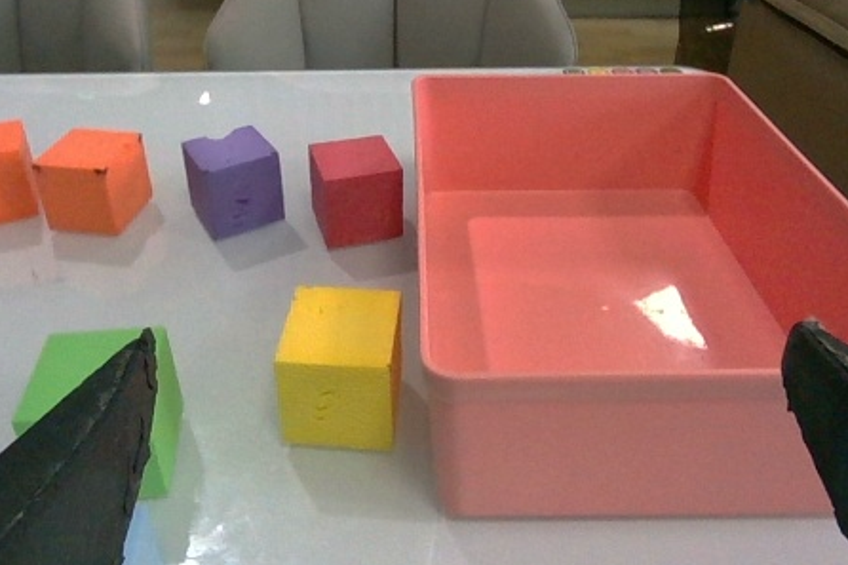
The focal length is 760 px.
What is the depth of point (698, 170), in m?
0.61
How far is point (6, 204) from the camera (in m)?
0.60
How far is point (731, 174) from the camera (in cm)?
55.8
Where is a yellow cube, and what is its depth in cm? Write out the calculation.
Pixel: (339, 366)
Edge pixels: (337, 288), (337, 448)
Apparent span = 448 - 288 = 160 px
True span ≈ 8.5 cm
Depth = focal length × true span / apparent span = 760 × 8.5 / 160 = 40.4 cm
